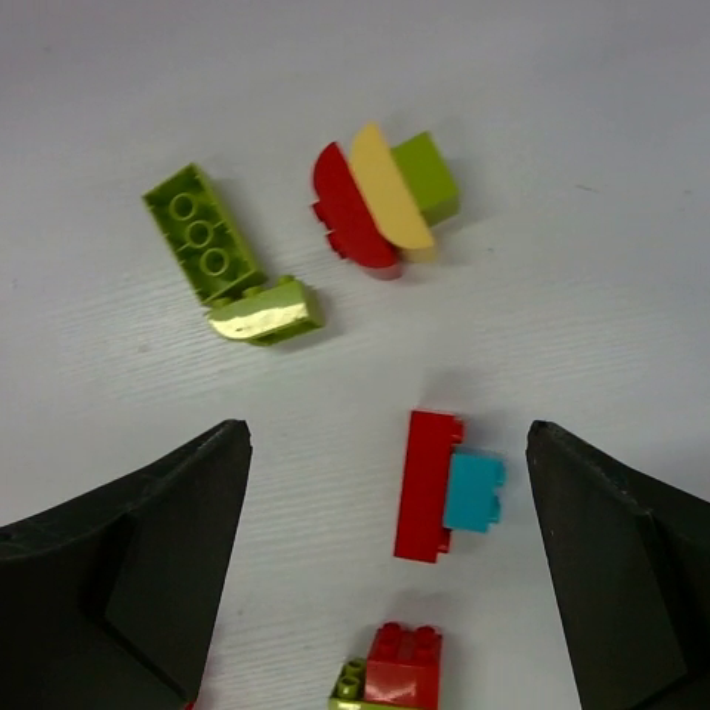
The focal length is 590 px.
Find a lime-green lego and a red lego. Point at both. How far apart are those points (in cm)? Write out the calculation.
Lime-green lego: at (425, 170), depth ≈ 25.3 cm
Red lego: at (435, 435), depth ≈ 24.8 cm
Difference across the image ≈ 11.4 cm
Depth difference = 25.3 − 24.8 = 0.5 cm
Total distance = √(difference across the image² + depth difference²) = √(11.4² + 0.5²) = 11.4 cm
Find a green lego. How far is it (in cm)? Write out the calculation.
Location: (283, 311)
Opposite edges: (218, 331), (314, 297)
Size in pixels = √((314 − 218)² + (331 − 297)²) = 102 px
Actual size ≈ 4.6 cm
Distance = focal length × actual size ÷ size in pixels = 590 × 4.6 ÷ 102 = 26.6 cm
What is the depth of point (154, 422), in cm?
29.7
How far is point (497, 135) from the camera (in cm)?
28.1
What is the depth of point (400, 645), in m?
0.259
